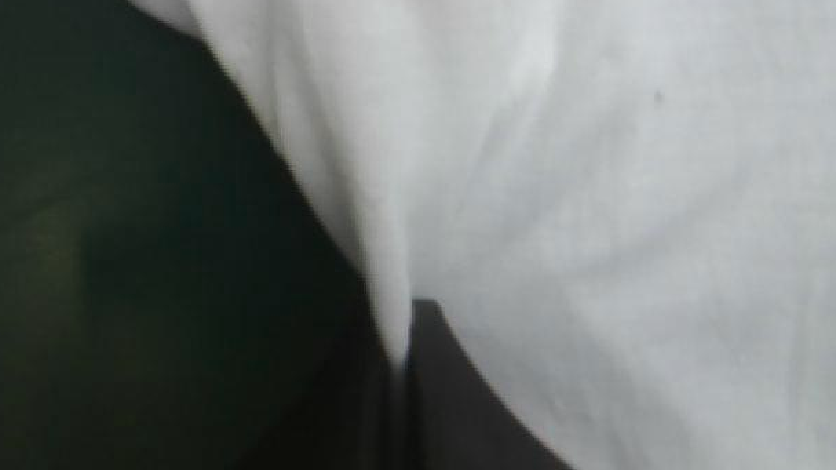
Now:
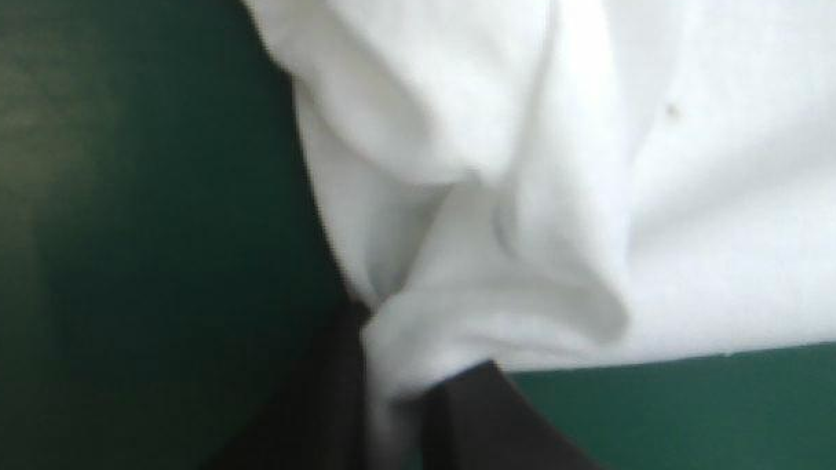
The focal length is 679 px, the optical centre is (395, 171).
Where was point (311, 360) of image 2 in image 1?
on the gripper
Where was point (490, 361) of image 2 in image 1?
on the gripper
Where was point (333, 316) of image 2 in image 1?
on the gripper
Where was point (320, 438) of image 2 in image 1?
on the gripper
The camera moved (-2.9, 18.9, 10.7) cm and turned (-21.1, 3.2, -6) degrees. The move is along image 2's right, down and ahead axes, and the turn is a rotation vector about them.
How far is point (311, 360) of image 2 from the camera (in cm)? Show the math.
Same point in image 1: it moves with the camera, so can't triangulate
Depth by eye ≈ 9.4 cm
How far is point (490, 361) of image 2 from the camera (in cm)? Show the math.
Same point in image 1: it moves with the camera, so can't triangulate
Depth by eye ≈ 9.4 cm
